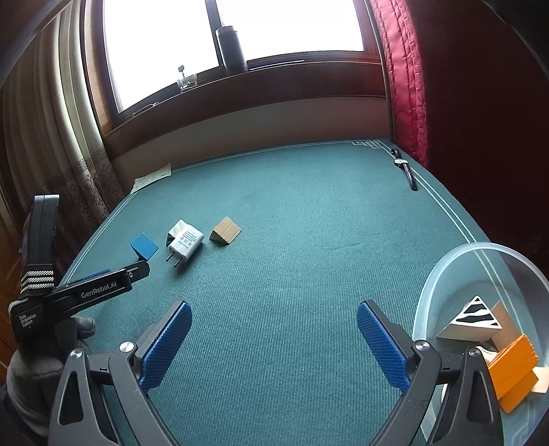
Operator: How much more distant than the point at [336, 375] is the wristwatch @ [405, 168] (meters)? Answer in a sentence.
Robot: The range offset of the wristwatch @ [405, 168] beyond the point at [336, 375] is 0.180 m.
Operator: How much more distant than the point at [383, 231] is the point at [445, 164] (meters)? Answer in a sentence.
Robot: The range offset of the point at [445, 164] beyond the point at [383, 231] is 0.082 m.
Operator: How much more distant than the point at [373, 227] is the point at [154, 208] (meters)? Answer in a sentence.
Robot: The range offset of the point at [154, 208] beyond the point at [373, 227] is 0.160 m.
